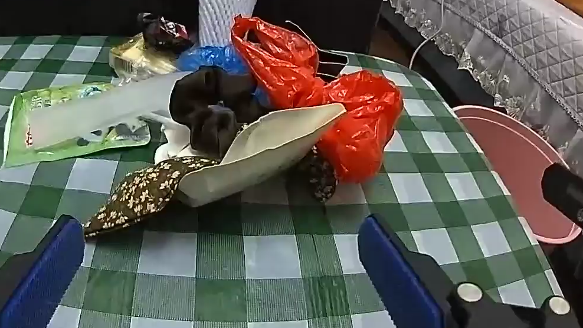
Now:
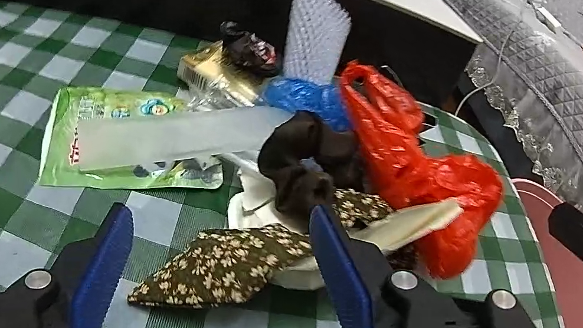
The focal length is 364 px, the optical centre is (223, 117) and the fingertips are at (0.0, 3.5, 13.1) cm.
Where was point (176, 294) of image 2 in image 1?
[109, 219]
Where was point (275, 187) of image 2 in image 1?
[190, 132]
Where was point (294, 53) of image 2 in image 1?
[205, 27]
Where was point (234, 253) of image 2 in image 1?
[148, 177]
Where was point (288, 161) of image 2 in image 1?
[193, 106]
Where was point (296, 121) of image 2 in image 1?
[196, 73]
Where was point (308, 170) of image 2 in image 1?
[215, 111]
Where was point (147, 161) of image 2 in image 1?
[86, 132]
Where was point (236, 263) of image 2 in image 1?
[149, 183]
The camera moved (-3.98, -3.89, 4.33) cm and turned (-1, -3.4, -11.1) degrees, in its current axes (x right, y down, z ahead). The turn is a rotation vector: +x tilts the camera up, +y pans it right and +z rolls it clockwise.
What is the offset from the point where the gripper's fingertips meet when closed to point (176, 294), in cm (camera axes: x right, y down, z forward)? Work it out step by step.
Same point in image 1: (109, 219)
Lens distortion: too large to triangulate
Depth ~ 15.2 cm
Right of the camera ~ -2.2 cm
Down from the camera ~ 8.1 cm
Offset = (right, down, depth) - fingertips = (-2.2, 8.1, 15.2) - (0.0, 3.5, 13.1) = (-2.2, 4.6, 2.1) cm
Between the fingers? no
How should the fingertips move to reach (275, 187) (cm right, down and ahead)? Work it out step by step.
Same point in image 1: (190, 132)
Lens distortion: small
Corrected for the turn = (190, 132) rotated by (1, 3.4, 11.1) degrees = (210, 121)
Shift in y = 121 - 187 = -66 px
Pixels from centre = 121 - 117 = 4 px
Depth = (focal length * move down - pixels from centre * move ahead) / shift = (364 * (-3.89) - 4 * 4.33) / (-66) = (-1415.96 - 17.32) / (-66) = -1433.28 / (-66) = 21.7 cm
Right of the camera = (x - centre x) * depth / focal length = (275 - 223) * 21.7 / 364 = 3.1 cm
Down from the camera = (y - centre y) * depth / focal length = (187 - 117) * 21.7 / 364 = 4.2 cm
Offset = (right, down, depth) - fingertips = (3.1, 4.2, 21.7) - (0.0, 3.5, 13.1) = (3.1, 0.7, 8.6) cm
Between the fingers? no
